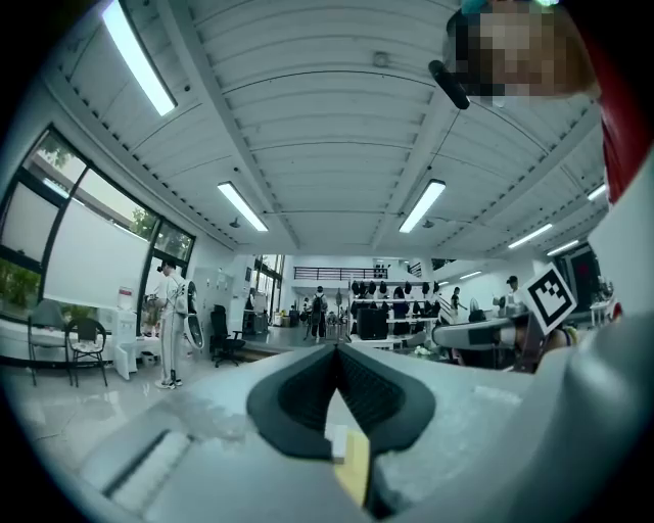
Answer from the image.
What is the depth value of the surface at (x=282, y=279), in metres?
It's roughly 5.058 metres from the lens.
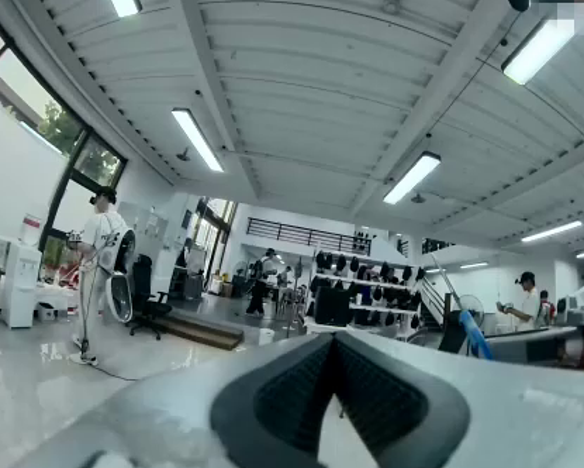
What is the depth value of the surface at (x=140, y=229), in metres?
It's roughly 3.044 metres from the lens.
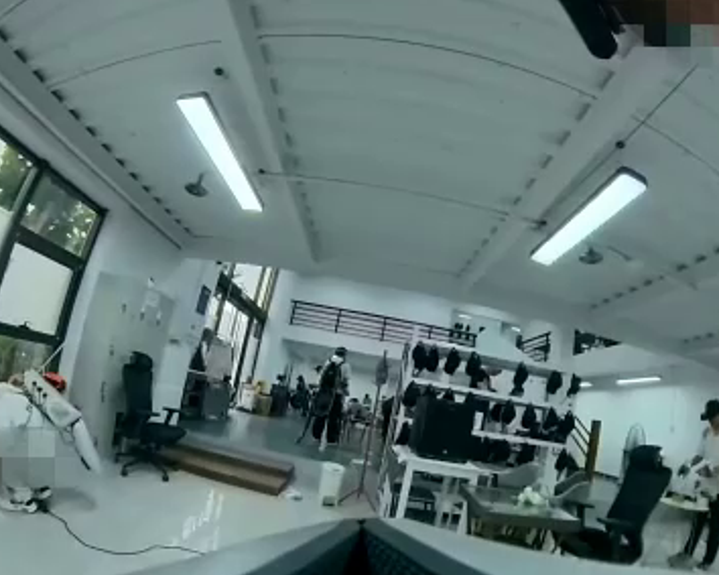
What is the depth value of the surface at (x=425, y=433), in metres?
It's roughly 2.117 metres from the lens.
